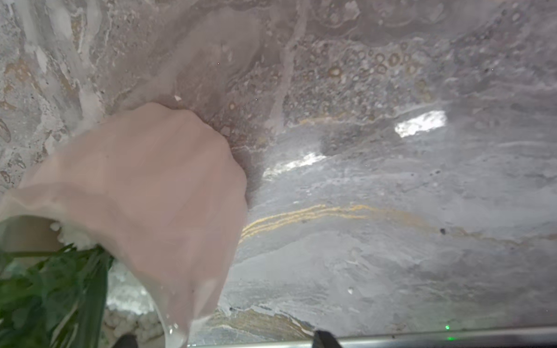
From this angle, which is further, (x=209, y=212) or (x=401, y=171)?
(x=401, y=171)

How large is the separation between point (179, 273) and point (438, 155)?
11.2cm

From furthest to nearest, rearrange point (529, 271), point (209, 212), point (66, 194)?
point (529, 271), point (209, 212), point (66, 194)

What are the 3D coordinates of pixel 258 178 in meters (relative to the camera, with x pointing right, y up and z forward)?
(-0.011, -0.002, 0.158)

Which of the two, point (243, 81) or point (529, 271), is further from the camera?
point (529, 271)

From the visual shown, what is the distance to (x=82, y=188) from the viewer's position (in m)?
0.089

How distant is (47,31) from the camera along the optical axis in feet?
0.446

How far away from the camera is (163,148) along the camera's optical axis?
0.116m

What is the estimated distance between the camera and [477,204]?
5.92 inches

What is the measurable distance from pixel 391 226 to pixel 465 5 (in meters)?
0.087

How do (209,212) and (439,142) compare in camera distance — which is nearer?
(209,212)

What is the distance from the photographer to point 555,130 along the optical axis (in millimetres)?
134

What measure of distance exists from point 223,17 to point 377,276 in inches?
5.48

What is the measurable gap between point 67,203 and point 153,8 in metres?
0.088

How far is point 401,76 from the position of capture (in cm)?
13.1

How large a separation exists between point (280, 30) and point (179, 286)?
97mm

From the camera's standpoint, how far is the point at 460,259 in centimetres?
16.4

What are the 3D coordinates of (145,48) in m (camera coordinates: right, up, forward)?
(-0.061, 0.054, 0.135)

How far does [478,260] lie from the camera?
0.163 meters

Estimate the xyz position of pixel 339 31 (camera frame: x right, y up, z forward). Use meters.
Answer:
(0.022, 0.051, 0.125)

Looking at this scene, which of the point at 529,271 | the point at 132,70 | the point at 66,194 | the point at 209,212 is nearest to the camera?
the point at 66,194

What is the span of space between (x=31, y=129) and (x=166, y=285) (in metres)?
0.145

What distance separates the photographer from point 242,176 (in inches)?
5.97
